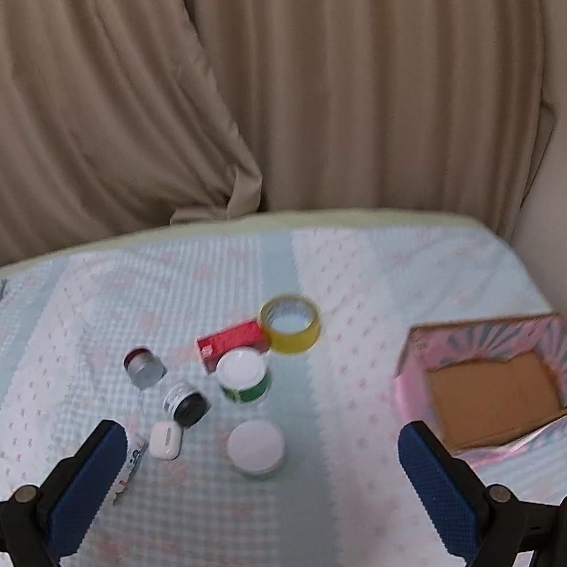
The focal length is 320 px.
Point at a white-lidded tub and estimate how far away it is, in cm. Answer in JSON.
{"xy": [256, 448], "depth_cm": 37.5}
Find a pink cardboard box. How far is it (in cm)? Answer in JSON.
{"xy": [496, 381], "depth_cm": 40.5}
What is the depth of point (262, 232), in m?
0.730
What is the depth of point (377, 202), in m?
0.826
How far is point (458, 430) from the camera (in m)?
0.372
